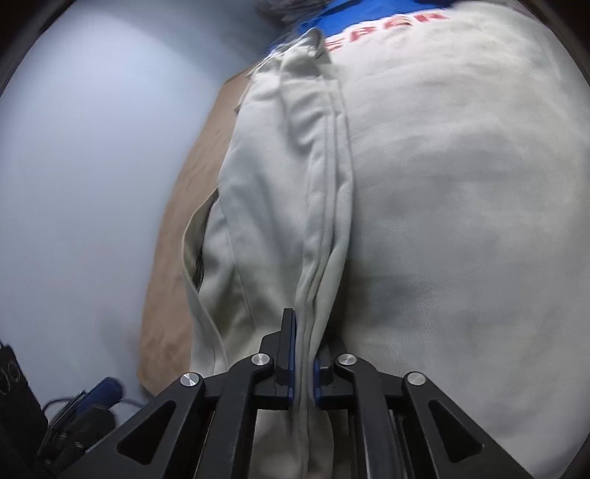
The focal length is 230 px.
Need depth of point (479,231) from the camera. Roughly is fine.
84 mm

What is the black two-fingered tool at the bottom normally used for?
Gripping and picking things up

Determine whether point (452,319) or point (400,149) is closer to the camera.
Point (452,319)

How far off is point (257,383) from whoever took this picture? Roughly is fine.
71 mm

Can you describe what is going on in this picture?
A black two-fingered gripper is closed around a bunched-up piece of pale cloth with sewn seams. The cloth lies on a wide white sheet of fabric that has red lettering near its top edge. There is a brown area to the left, with a pale bluish surface beyond it and some blue and dark fabric at the top.

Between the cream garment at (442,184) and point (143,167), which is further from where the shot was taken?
Point (143,167)

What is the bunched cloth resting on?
It is resting mostly on a wide white sheet of fabric, with a brown area showing on the left.

